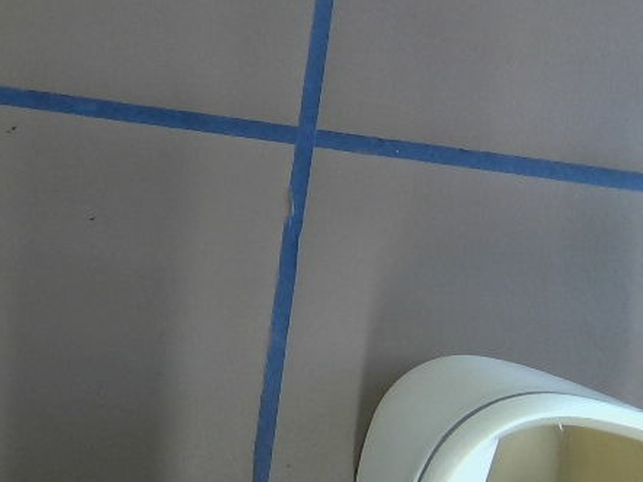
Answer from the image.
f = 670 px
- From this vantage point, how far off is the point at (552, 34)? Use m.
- Estimated at 0.387 metres.
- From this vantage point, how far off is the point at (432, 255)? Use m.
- Estimated at 0.383 metres.
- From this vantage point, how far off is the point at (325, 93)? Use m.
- Estimated at 0.375 metres.
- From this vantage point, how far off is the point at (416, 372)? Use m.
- Estimated at 0.366 metres.
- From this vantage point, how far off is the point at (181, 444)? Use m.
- Estimated at 0.371 metres.
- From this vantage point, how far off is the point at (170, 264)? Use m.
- Estimated at 0.368 metres.
